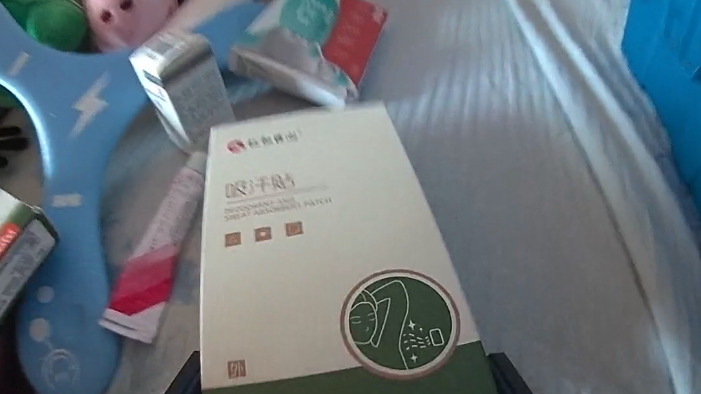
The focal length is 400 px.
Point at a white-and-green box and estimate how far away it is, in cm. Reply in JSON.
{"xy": [341, 349], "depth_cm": 9.9}
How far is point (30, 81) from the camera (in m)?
0.148
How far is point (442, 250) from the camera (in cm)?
11.6
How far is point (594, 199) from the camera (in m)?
0.168
